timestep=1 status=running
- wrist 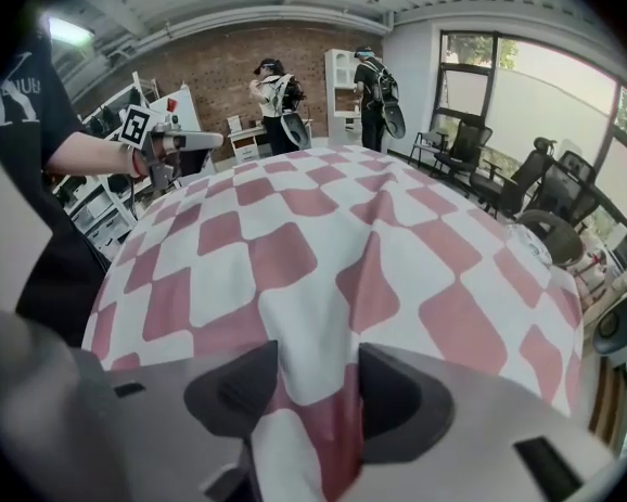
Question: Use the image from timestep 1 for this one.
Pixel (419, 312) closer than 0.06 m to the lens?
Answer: No

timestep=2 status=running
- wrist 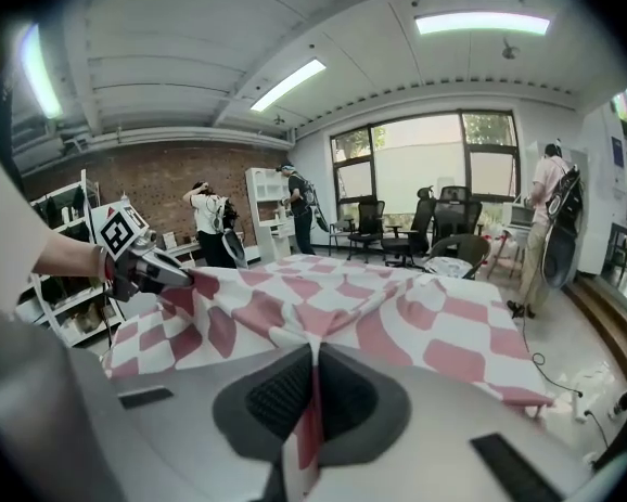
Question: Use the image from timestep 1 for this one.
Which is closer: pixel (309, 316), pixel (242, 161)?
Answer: Should be pixel (309, 316).

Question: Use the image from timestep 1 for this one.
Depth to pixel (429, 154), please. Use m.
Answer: It's roughly 2.34 m from the lens.

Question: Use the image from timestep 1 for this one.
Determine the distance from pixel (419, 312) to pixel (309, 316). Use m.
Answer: approx 0.10 m

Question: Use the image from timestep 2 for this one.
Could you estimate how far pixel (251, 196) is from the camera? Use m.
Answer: Around 3.28 m.

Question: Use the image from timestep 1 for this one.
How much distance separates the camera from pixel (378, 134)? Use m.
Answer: I'd say 1.95 m.

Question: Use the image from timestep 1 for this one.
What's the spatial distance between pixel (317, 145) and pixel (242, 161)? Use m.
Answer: Around 1.63 m.

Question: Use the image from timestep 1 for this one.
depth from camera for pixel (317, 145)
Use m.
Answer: About 3.02 m from the camera.

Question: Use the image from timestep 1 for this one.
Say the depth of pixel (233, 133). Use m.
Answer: 2.07 m, roughly.

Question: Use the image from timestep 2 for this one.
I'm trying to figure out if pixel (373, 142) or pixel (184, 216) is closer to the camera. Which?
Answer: Pixel (184, 216) is closer.

